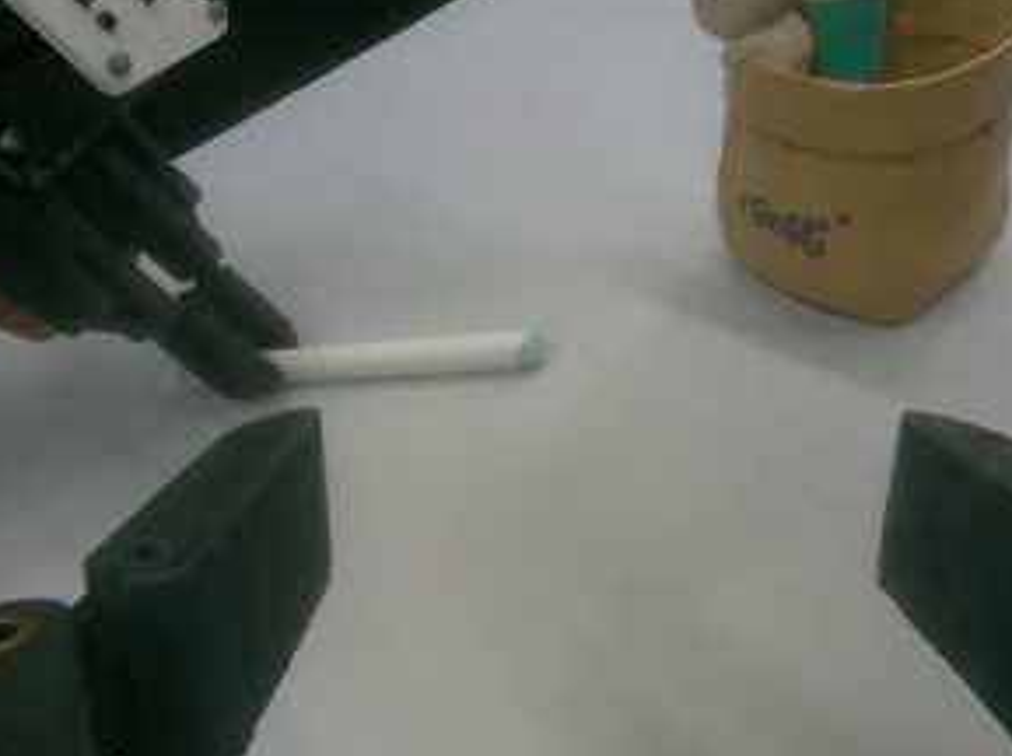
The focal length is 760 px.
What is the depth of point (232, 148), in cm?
45.3
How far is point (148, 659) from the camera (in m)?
0.064
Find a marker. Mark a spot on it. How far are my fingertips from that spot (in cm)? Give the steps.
Where the fingertips would meet: at (594, 443), depth: about 11.2 cm
Marker: at (849, 15), depth: about 20.5 cm
Forward = object depth - fingertip depth = 20.5 - 11.2 = 9.3 cm
Right of the fingertips: about 7.6 cm
Down from the fingertips: about -11.0 cm
Total distance = sqrt(forward^2 + right^2 + down^2) = sqrt(9.3^2 + 7.6^2 + (-11.0)^2) = 16.3 cm
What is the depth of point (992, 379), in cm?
20.8
